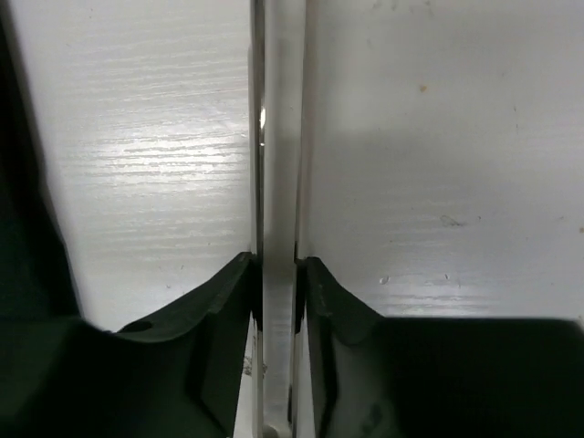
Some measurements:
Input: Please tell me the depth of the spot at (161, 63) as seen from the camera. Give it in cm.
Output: Its depth is about 13.1 cm.
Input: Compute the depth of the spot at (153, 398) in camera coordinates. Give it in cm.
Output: It's roughly 5.7 cm from the lens.
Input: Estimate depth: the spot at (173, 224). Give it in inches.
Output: About 5.9 in.
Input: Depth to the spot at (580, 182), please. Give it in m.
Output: The spot at (580, 182) sits about 0.136 m away.
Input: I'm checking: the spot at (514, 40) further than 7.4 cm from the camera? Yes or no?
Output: yes
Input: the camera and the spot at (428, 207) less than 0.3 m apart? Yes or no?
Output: yes
